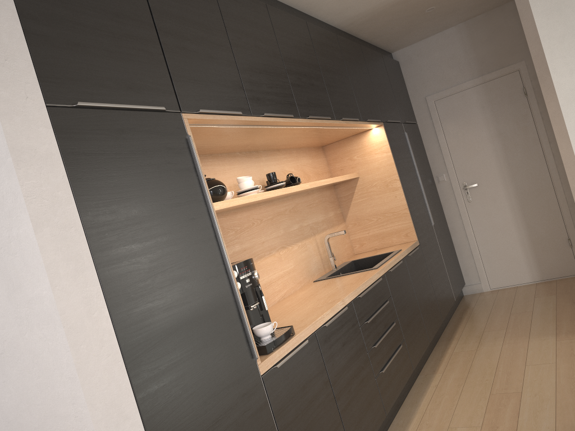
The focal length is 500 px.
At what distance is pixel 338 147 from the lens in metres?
4.45

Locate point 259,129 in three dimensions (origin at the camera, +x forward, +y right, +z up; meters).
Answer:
(2.73, -0.15, 0.47)

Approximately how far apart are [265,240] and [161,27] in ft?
5.45

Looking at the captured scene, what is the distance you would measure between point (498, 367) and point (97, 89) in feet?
9.83

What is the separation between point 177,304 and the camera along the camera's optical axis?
66.5 inches

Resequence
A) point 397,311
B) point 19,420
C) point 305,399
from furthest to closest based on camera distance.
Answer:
1. point 397,311
2. point 305,399
3. point 19,420

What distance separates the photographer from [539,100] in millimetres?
4729

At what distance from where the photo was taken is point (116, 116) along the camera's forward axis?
5.48 feet

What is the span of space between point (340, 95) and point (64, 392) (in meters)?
2.74

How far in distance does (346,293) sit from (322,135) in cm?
136

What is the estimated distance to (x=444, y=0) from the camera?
162 inches

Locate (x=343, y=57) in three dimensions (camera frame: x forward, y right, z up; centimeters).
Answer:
(380, 43, 121)

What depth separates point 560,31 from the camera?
10.9 ft

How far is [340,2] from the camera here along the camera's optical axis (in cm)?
349

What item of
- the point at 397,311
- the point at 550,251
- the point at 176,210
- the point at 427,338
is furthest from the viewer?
the point at 550,251

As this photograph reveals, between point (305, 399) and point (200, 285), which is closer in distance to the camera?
point (200, 285)

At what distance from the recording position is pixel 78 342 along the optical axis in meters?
1.34

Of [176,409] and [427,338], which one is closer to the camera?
[176,409]

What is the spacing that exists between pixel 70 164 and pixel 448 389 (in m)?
2.74

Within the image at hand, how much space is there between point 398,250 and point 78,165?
2921 mm

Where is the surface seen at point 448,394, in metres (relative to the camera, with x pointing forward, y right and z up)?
(3.15, 1.02, -1.13)

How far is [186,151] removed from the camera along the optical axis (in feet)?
6.34

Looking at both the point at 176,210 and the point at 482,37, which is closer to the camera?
the point at 176,210
